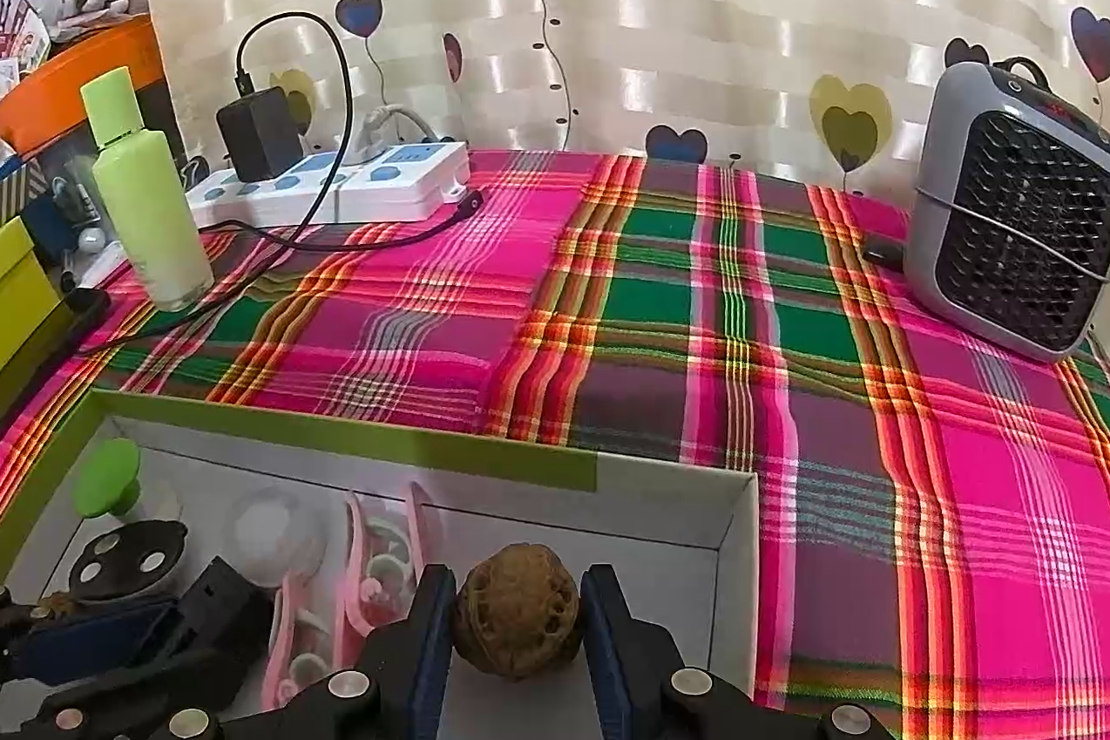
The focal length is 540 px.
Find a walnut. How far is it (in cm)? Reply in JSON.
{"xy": [517, 623], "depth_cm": 10.0}
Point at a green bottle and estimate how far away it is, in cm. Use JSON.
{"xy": [146, 212], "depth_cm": 22.3}
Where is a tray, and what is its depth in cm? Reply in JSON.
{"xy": [734, 560], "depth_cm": 11.7}
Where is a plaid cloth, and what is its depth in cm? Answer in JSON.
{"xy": [691, 316], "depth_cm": 20.8}
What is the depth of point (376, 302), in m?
0.24
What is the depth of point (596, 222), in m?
0.27
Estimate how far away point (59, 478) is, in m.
0.16
